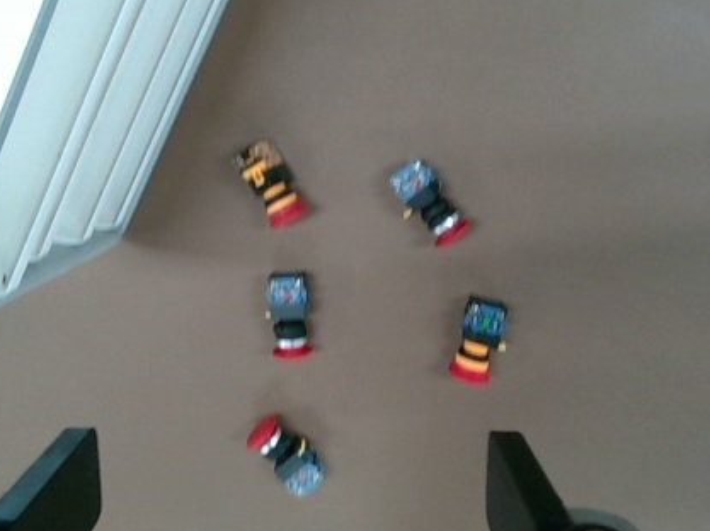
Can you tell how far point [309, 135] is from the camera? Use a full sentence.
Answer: From the lens, point [309, 135] is about 592 mm away.
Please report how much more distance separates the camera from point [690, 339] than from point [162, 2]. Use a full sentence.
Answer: The depth gap between point [162, 2] and the farther point [690, 339] is 164 mm.
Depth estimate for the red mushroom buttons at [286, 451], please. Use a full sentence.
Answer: In camera coordinates, the red mushroom buttons at [286, 451] has a depth of 650 mm.
